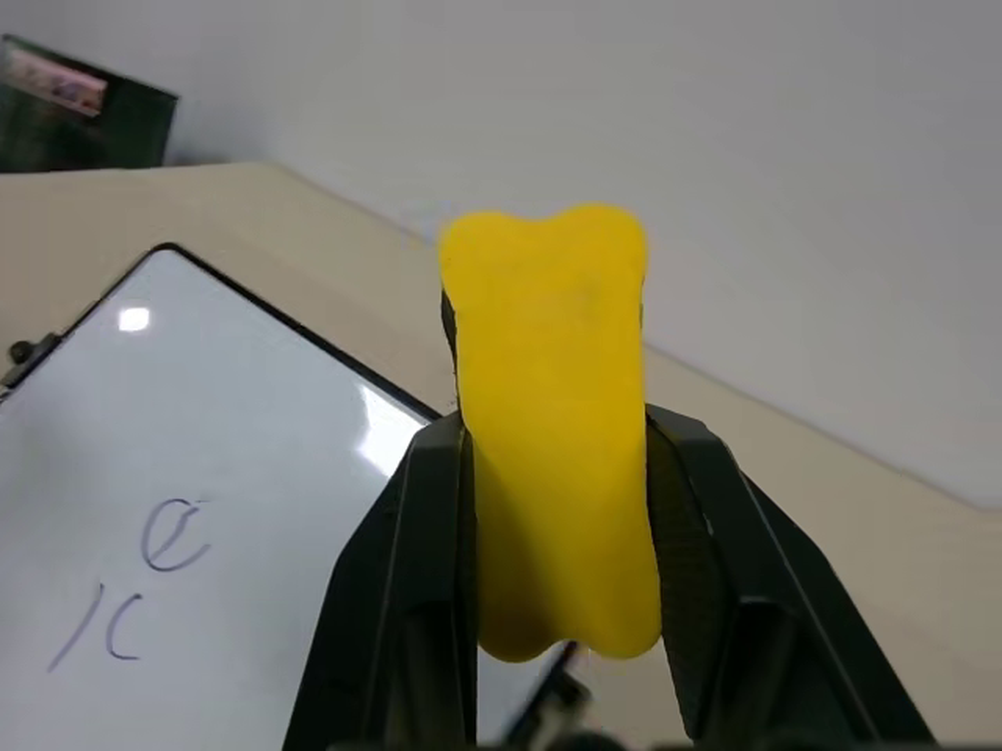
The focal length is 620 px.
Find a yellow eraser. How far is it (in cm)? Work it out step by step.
Pixel: (544, 293)
Endpoints: (541, 221), (559, 639)
Span in the image = sqrt((559 - 541)^2 + (639 - 221)^2) = 418 px
Physical span ≈ 6.1 cm
Distance = focal length * physical span / span in the image = 620 * 6.1 / 418 = 9.0 cm
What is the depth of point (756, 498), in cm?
7.1
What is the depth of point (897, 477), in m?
0.451
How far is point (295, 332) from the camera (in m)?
0.267
